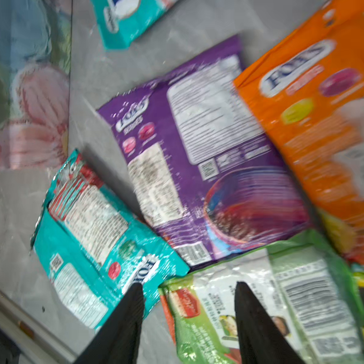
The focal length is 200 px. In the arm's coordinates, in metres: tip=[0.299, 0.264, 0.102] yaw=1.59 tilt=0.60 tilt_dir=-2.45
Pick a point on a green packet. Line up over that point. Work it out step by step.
Green packet: pixel (298, 299)
Spot straight below the gripper: (220, 246)
Error right in the image ≈ 0.053 m
Error up in the image ≈ -0.026 m
Image right, in the arm's axes = (cos(yaw), sin(yaw)) = (cos(1.59), sin(1.59)) = (-0.019, 1.000)
Image up, in the arm's axes = (-sin(yaw), cos(yaw)) = (-1.000, -0.019)
Move = error right * image right + error up * image up = 0.053 * (-0.019, 1.000) + (-0.026) * (-1.000, -0.019) = (0.025, 0.053) m
Target = tip + move = (0.299, 0.264) + (0.025, 0.053) = (0.324, 0.317) m
Length of the move = sqrt(0.025^2 + 0.053^2) = 0.059 m
Lined up to begin with (within 0.02 m)? 0.059 >= 0.02, so no
